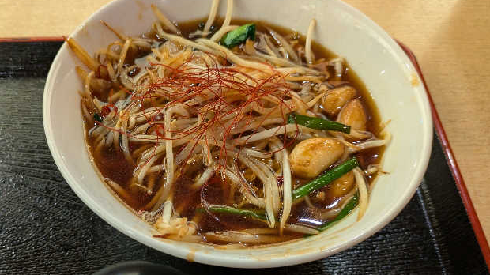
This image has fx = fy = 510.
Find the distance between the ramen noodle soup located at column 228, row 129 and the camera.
Around 29.7 centimeters
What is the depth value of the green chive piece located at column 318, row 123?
Around 30.4 centimeters
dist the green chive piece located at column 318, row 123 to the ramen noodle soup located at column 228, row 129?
Around 5.4 centimeters
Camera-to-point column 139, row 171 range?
Around 30.0 centimeters
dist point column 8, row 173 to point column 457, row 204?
Around 28.8 centimeters
